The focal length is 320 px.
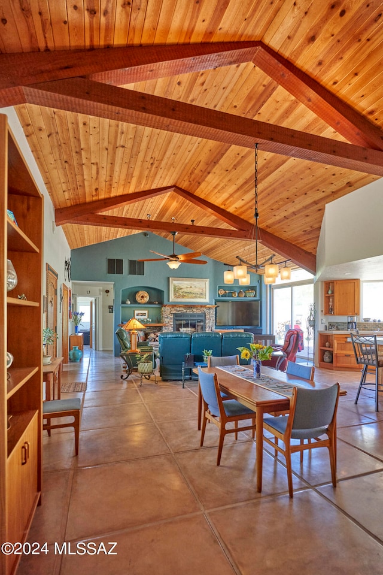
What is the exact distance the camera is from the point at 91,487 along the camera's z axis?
2.47m

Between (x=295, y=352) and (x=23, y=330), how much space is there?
195 inches

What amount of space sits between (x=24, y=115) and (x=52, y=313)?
3.17m

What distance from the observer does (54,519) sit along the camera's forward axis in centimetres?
209

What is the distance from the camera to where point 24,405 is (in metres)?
2.20

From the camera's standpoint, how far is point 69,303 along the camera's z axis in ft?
27.2

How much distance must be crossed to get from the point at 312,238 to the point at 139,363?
14.7 ft

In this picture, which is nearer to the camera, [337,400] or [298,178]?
[337,400]

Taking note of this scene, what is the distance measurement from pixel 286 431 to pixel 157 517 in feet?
3.51

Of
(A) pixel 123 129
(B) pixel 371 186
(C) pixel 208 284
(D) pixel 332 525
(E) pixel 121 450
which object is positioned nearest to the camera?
(D) pixel 332 525

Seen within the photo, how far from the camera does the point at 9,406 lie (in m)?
2.17

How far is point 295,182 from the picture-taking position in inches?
213

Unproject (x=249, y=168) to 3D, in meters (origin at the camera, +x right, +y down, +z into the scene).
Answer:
(0.98, -2.03, 5.43)

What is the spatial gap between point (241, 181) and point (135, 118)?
3416 mm

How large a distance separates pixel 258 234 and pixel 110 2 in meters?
5.51

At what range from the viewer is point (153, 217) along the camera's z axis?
30.9 ft

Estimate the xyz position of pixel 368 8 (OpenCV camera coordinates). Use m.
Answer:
(1.42, -2.23, 2.56)

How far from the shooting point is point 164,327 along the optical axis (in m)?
10.7

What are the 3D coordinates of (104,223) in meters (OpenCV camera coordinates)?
(-1.72, -1.26, 6.30)

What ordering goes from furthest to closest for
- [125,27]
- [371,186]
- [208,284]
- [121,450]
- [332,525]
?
[208,284] → [371,186] → [121,450] → [125,27] → [332,525]

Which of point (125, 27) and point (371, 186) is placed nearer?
point (125, 27)

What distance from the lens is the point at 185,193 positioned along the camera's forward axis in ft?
22.6

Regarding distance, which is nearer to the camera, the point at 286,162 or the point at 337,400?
the point at 337,400
